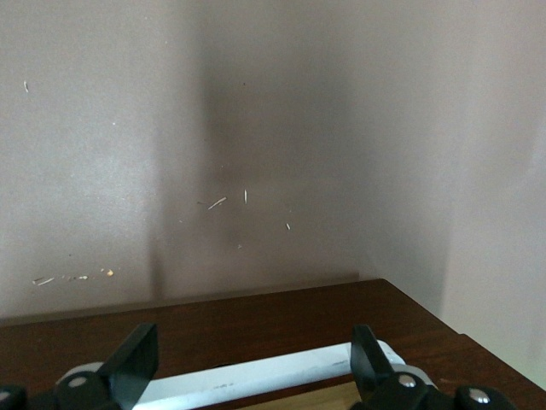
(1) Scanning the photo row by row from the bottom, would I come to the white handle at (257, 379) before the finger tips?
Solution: Yes.
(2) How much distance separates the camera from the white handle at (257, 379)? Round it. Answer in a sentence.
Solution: I'd estimate 6 inches.
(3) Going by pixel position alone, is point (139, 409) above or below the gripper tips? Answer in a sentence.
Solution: In the picture, point (139, 409) is below the gripper tips.
